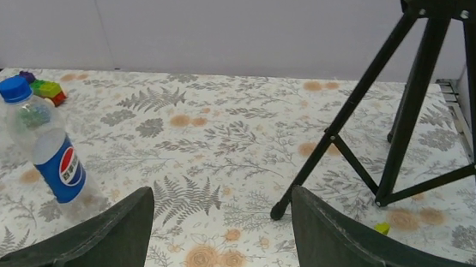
Suppose the picture is rotated 270 degrees counterclockwise. Is the bottle at 34,122 then in the bottom or top half? Return JSON.
Answer:
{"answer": "top"}
Would turning the camera left swing it away from or toward the bottle at 34,122? Return JSON.
Answer:
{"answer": "toward"}
The blue cap at 14,88 should sit in the middle of the final image. Adding canvas is not allowed, only trimming: which side, right or left? Return JSON.
Answer:
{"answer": "right"}
